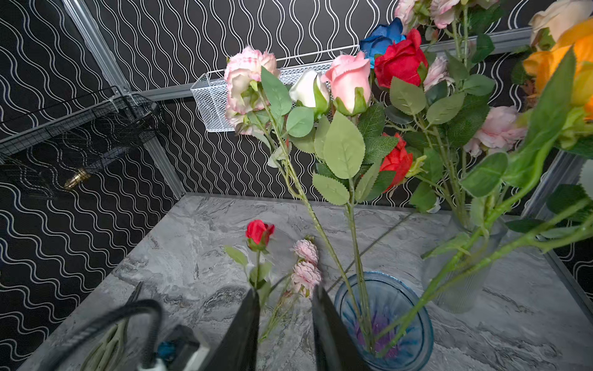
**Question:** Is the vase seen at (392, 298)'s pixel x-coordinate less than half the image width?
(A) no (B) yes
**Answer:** (A) no

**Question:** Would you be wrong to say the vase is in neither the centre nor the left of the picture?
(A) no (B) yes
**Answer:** (A) no

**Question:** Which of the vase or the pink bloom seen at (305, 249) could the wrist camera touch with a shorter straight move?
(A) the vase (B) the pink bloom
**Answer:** (A) the vase

